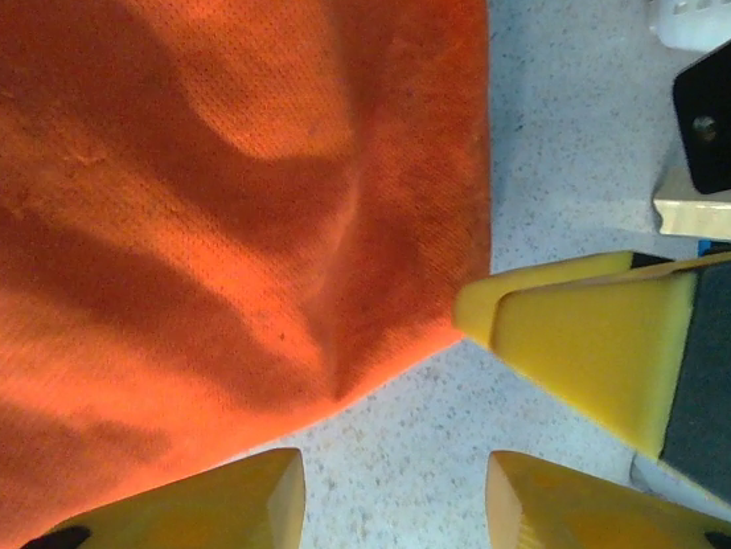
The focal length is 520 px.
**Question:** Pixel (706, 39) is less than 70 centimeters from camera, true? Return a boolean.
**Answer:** True

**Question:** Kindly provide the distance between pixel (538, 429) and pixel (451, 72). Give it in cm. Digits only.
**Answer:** 22.3

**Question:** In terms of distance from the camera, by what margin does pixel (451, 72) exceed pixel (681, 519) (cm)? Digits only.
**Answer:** 13.6

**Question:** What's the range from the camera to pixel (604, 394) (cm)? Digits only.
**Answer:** 9.4

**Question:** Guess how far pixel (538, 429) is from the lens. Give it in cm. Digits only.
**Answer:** 31.5

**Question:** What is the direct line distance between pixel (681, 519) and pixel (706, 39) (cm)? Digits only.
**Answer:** 34.5

